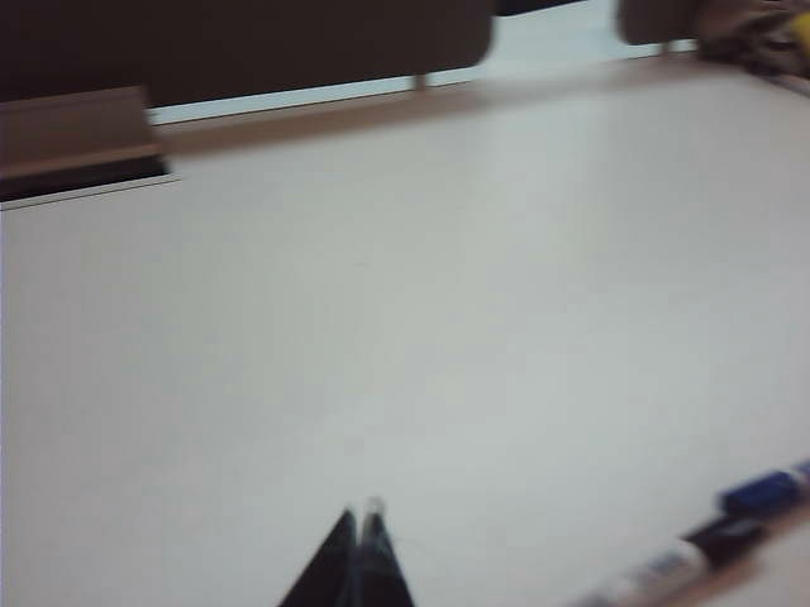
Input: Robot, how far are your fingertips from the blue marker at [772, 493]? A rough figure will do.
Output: approximately 21 cm
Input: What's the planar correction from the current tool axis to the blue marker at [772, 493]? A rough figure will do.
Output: right by 15 cm / down by 10 cm
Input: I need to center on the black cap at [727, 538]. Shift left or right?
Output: right
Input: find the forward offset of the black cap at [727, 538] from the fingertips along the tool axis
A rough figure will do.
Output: approximately 8 cm
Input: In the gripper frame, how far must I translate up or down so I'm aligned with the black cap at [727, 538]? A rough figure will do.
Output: down by 10 cm
